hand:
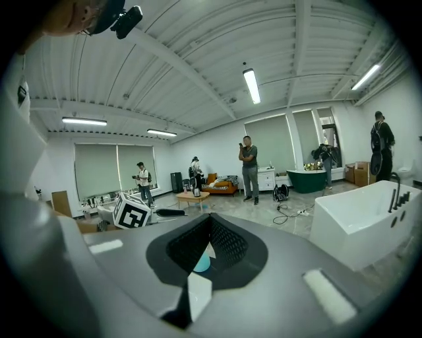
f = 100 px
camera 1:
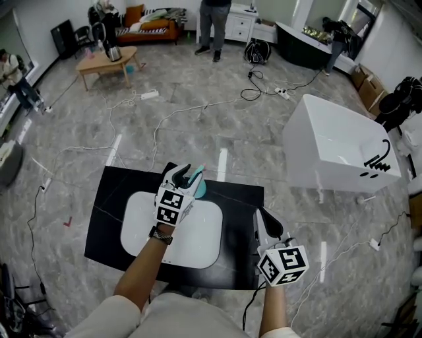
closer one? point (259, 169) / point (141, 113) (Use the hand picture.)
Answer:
point (141, 113)
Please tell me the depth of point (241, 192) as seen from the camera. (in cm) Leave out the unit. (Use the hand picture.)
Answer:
352
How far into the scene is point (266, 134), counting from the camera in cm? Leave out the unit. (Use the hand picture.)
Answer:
328
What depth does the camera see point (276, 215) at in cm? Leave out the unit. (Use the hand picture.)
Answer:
169
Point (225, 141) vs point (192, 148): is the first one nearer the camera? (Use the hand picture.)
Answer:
Yes.
